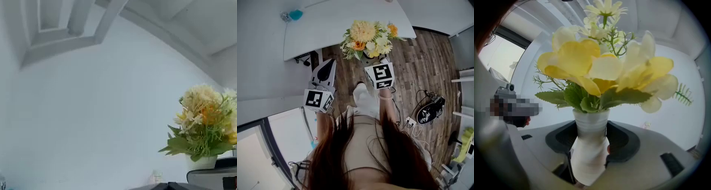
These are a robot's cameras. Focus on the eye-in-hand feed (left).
Prompt: Depth to the spot at [134, 58], please. Measure in feet. Just the number.
Response: 4.0

Prompt: In terms of depth, which comes first from the camera: the spot at [204, 101] or the spot at [101, 53]?
Response: spot at [204, 101]

Prompt: Depth-wise, how much farther is the spot at [229, 30] than the spot at [155, 72] (feet)? Just the number.
Response: 1.3

